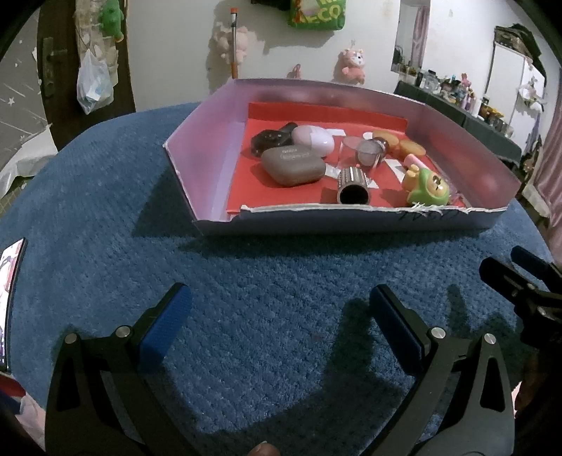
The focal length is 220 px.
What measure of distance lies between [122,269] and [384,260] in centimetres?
18.3

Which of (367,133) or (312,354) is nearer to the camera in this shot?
(312,354)

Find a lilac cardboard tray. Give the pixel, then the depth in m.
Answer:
[207, 154], 0.160 m

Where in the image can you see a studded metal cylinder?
(353, 184)

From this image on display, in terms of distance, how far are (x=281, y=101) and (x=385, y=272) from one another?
0.260m

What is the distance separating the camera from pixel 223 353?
93mm

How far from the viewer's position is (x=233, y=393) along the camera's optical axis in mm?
79

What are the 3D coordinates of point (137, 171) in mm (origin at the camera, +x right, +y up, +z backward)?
(-158, 59, -201)

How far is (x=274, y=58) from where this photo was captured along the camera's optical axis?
1022 mm

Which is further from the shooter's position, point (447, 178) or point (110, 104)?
point (110, 104)

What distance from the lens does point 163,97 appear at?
1069mm

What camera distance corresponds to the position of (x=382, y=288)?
98 millimetres

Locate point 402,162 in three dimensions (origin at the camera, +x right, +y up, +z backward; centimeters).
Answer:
(15.3, 7.7, -23.1)

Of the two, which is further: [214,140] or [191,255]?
[214,140]

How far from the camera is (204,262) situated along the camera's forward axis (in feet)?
0.428

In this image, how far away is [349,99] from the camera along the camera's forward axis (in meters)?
0.269

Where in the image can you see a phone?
[12,277]

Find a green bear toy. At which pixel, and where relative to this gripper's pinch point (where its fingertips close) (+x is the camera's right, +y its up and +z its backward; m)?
(427, 188), offset (0.124, 0.065, -0.018)

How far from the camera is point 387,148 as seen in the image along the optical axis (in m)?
0.231

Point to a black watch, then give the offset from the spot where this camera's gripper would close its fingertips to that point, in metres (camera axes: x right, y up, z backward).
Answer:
[272, 140], offset (-0.006, 0.118, -0.076)

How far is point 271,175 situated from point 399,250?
0.385 ft

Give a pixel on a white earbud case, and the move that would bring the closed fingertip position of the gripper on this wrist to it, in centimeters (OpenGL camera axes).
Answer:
(313, 139), offset (3.5, 12.1, -7.5)

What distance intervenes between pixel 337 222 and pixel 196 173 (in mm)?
95
